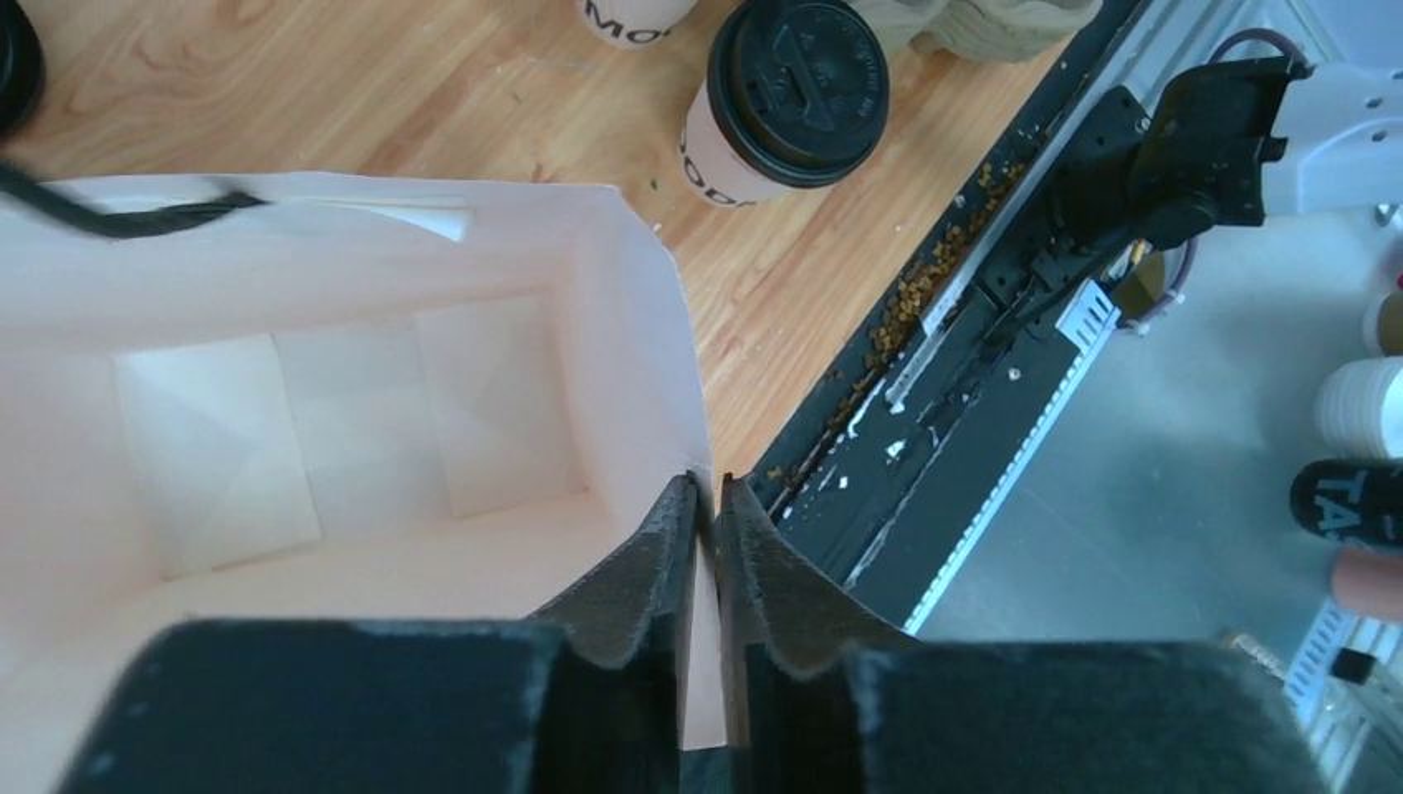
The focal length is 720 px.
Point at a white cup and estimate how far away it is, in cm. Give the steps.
Pixel: (1360, 392)
Endpoints: (1359, 361), (1359, 455)
Apparent size = 455 − 361 = 94 px
Real size ≈ 8.2 cm
Distance = focal length × real size / apparent size = 720 × 8.2 / 94 = 62.8 cm
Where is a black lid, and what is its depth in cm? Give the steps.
Pixel: (796, 70)
Endpoints: (708, 93), (887, 93)
Apparent size = 887 − 708 = 179 px
Real size ≈ 8.6 cm
Distance = focal length × real size / apparent size = 720 × 8.6 / 179 = 34.6 cm
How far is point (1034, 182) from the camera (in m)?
0.511
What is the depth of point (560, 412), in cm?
39.3
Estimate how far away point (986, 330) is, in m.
0.496
